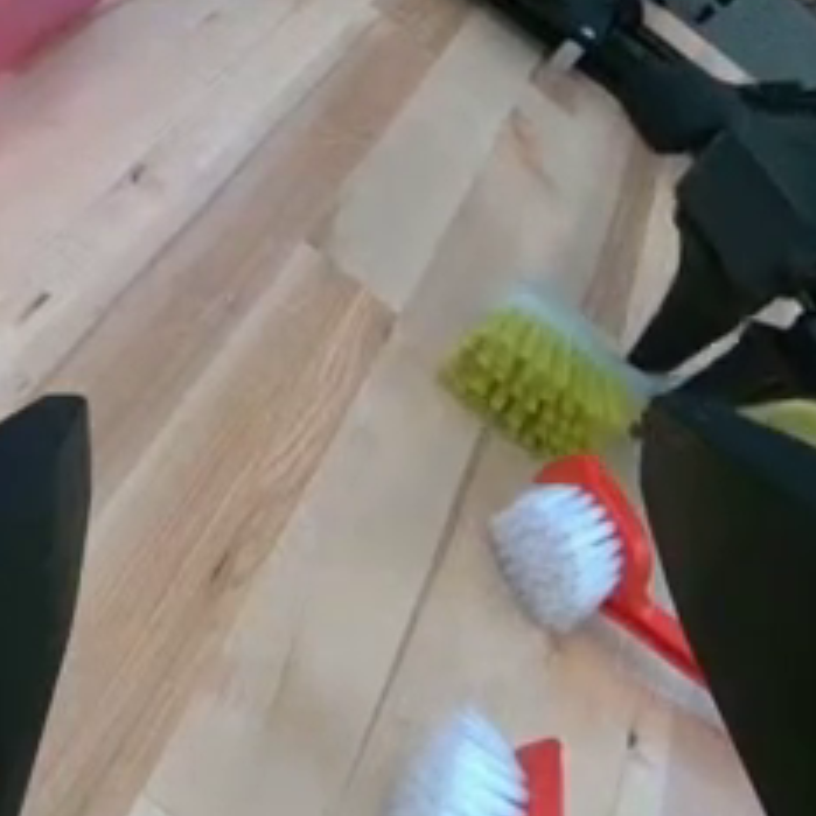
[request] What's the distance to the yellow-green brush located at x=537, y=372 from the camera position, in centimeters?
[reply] 39.1 cm
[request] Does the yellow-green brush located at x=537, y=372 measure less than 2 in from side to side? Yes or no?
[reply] no
